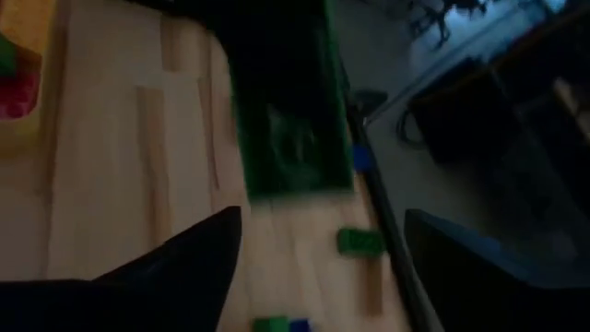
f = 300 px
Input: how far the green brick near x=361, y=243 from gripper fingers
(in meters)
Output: It's 0.303 m.
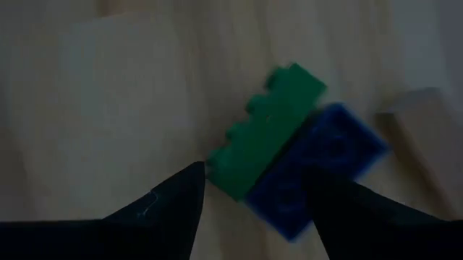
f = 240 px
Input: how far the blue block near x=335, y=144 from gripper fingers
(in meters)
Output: It's 0.037 m.
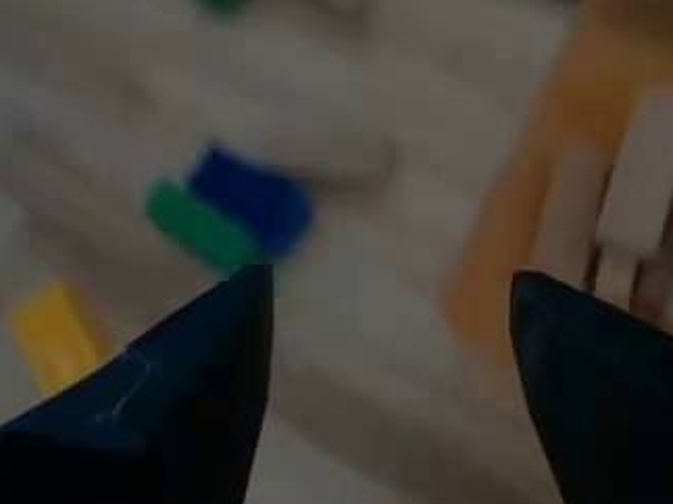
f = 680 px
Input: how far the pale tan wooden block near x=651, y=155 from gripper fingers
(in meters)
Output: It's 0.224 m.
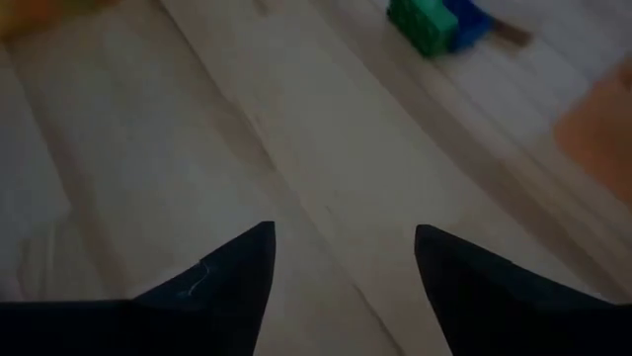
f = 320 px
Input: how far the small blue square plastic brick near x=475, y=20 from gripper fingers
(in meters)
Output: It's 0.238 m.
